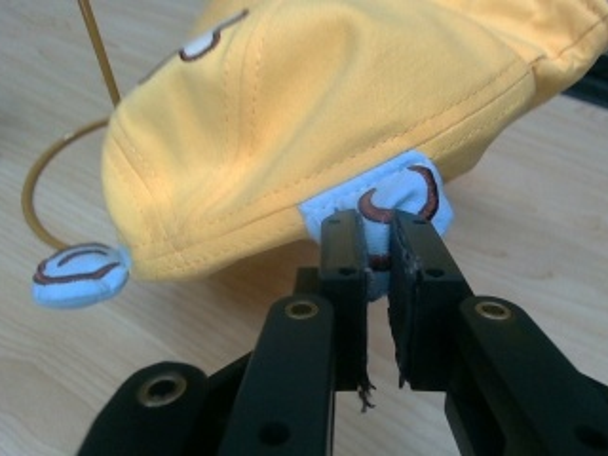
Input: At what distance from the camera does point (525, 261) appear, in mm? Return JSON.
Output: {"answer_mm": 283}
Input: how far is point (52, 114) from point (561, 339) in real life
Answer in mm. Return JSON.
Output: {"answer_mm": 432}
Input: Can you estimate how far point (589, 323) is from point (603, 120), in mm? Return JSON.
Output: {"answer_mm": 254}
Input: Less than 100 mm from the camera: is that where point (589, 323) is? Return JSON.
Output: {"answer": false}
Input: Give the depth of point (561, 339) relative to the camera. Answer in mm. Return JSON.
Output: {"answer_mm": 246}
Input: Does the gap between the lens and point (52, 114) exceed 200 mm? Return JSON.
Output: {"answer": true}
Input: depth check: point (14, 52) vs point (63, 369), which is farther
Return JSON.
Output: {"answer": "point (14, 52)"}
